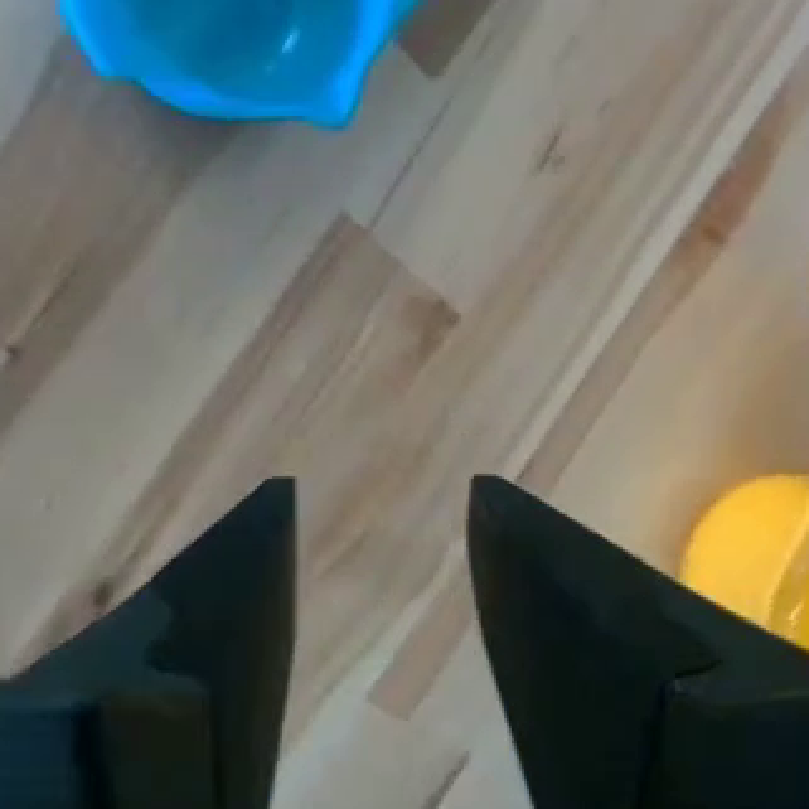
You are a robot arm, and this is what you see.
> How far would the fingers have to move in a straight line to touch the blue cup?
12.1 cm.
